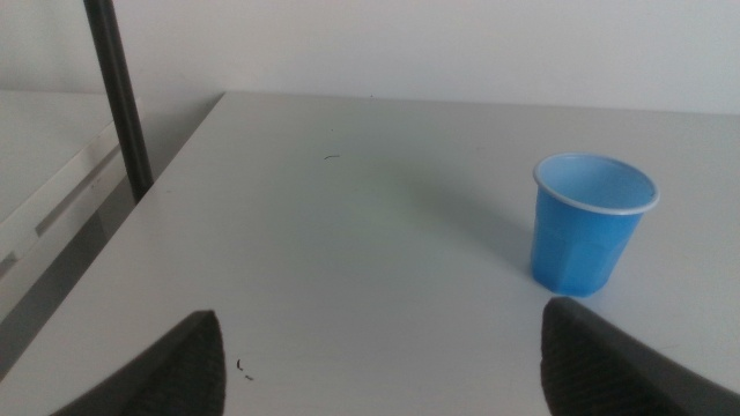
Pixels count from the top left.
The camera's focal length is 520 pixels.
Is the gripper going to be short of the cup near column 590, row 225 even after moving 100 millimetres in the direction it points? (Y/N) Y
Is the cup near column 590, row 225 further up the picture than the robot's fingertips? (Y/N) Y
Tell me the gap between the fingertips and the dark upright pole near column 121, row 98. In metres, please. 0.380 metres
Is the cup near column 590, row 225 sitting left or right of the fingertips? right
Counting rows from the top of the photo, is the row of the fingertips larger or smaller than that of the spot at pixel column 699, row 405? smaller
